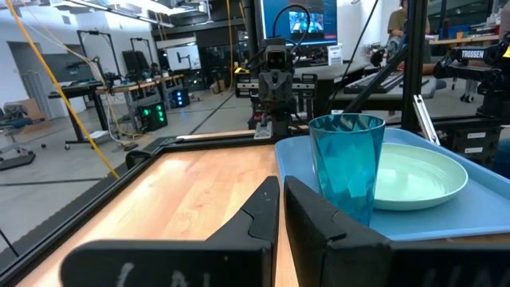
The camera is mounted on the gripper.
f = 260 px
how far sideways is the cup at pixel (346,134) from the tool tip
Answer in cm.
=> Approximately 8.7cm right.
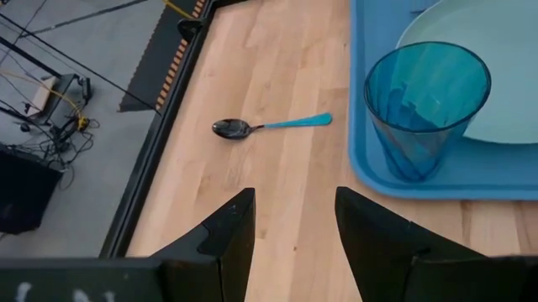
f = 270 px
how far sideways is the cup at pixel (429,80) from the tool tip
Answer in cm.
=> Approximately 14.1cm right.
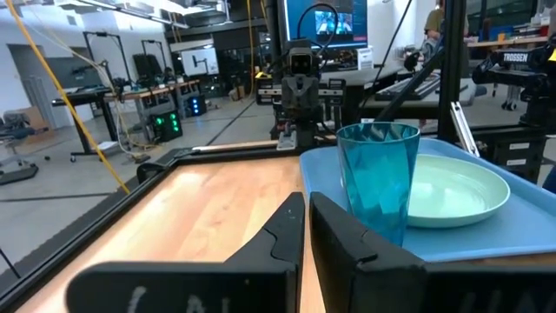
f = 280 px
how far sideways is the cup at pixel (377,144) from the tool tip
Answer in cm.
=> Approximately 8.7cm right.
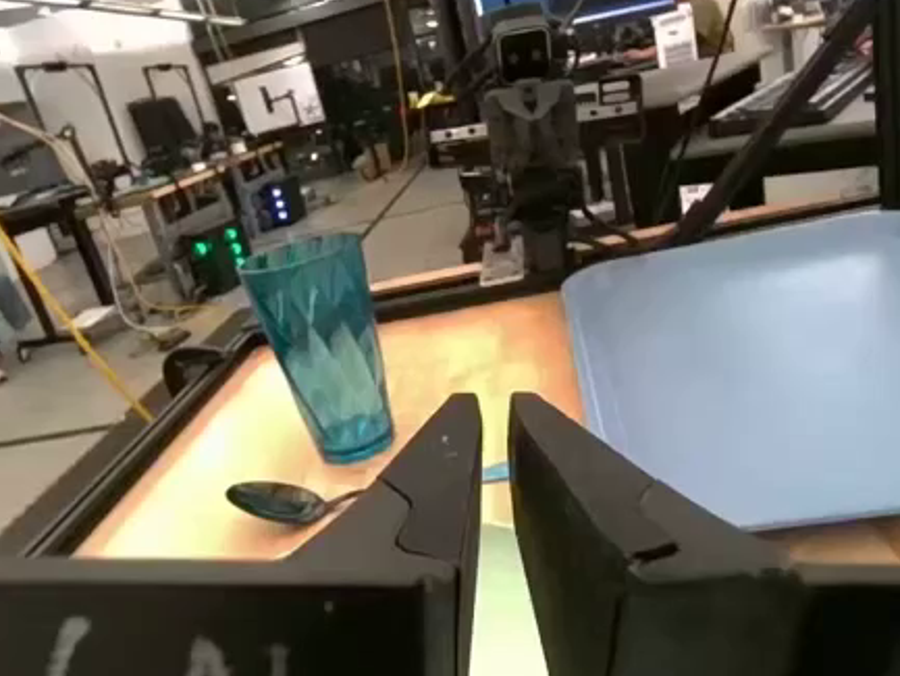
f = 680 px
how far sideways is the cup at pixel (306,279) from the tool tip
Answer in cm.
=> Approximately 9.3cm left.
